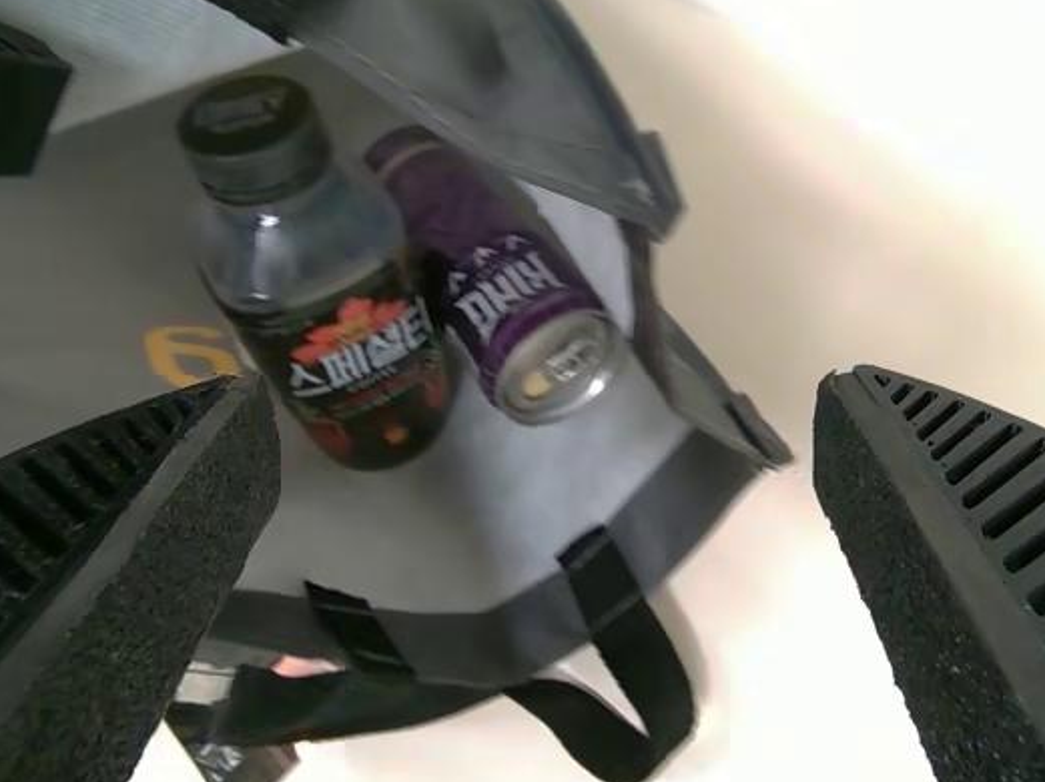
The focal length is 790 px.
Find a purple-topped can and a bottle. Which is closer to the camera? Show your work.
Purple-topped can: at (528, 317), depth ≈ 27.8 cm
Bottle: at (301, 243), depth ≈ 25.0 cm
Comparison: 25.0 < 27.8
Closer to the camera: bottle
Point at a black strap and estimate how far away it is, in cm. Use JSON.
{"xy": [376, 698], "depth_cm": 24.5}
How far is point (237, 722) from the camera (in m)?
0.236
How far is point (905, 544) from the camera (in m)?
0.083
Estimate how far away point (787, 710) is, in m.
0.284
